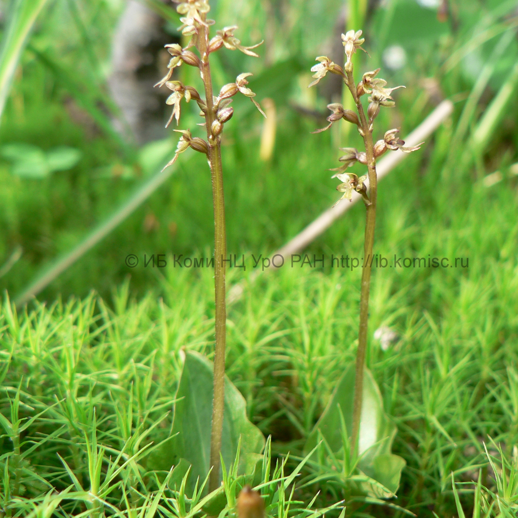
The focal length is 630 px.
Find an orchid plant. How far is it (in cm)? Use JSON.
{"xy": [354, 179], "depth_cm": 11.6}
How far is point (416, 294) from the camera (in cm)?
20.2
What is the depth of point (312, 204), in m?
0.256
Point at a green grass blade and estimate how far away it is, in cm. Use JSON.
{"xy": [95, 235], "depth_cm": 21.9}
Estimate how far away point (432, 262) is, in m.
0.214
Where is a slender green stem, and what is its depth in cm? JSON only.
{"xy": [218, 264], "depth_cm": 11.5}
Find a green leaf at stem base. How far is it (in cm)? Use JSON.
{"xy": [368, 436], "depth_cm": 13.9}
